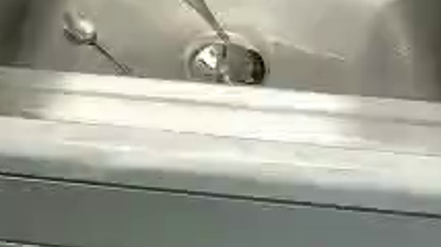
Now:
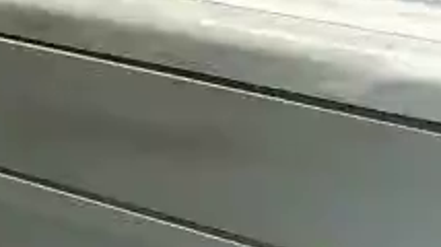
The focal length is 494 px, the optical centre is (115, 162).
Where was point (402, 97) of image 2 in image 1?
[131, 179]
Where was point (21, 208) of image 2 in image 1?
out of view
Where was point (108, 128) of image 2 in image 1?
out of view
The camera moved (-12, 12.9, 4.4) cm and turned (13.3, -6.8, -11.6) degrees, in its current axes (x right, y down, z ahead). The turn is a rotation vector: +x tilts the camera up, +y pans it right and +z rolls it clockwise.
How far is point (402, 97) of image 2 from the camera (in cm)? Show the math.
In image 1: (131, 179)
Lens distortion: small
Without the rotation = (131, 179) rotated by (-13.3, 6.8, 11.6) degrees = (176, 306)
Shift in x = 176 − 402 = -226 px
Pixels from centre = 176 − 115 = 61 px
Depth = (focal length × move right − pixels from centre × move ahead) / shift = (494 × (-12) − 61 × 4.4) / (-226) = (-5928 − 268.4) / (-226) = -6196.4 / (-226) = 27.4 cm
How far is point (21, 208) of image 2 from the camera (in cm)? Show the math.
In image 1: out of view, so can't triangulate
Depth by eye ≈ 51.2 cm
